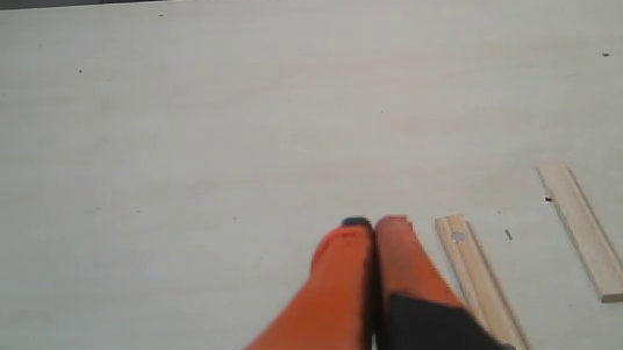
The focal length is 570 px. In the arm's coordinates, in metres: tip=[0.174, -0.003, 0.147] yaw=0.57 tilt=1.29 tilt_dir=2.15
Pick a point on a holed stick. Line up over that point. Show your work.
Holed stick: at (482, 288)
Where the gripper would land: below the image
Gap right in the image ≈ 0.058 m
Gap up in the image ≈ 0.116 m
Image right, in the arm's axes = (cos(yaw), sin(yaw)) = (cos(0.57), sin(0.57)) = (0.842, 0.540)
Image up, in the arm's axes = (-sin(yaw), cos(yaw)) = (-0.540, 0.842)
Move = gap right × image right + gap up × image up = 0.058 × (0.842, 0.540) + 0.116 × (-0.540, 0.842) = (-0.014, 0.129) m
Target = tip + move = (0.174, -0.003) + (-0.014, 0.129) = (0.160, 0.126) m
Length of the move = √((-0.014)² + 0.129²) = 0.130 m
Lined up before the move (within 0.02 m)? 0.130 ≥ 0.02, so no
